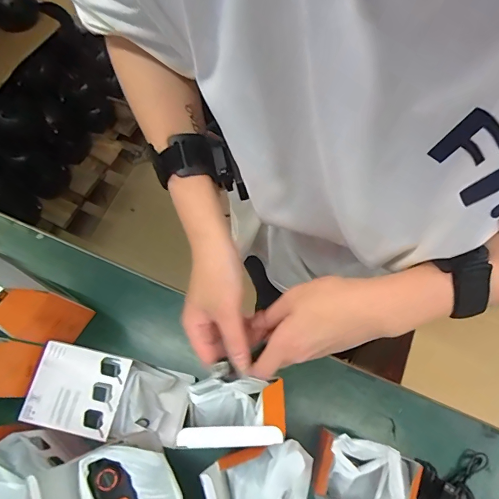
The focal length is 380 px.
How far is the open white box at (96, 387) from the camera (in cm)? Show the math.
Edge pixels: (32, 379), (185, 418)
Real size ≈ 20.3 cm
Size in the image = √((185 − 32)² + (418 − 379)²) = 158 px
Depth = focal length × real size ÷ size in the image = 380 × 20.3 ÷ 158 = 48.8 cm
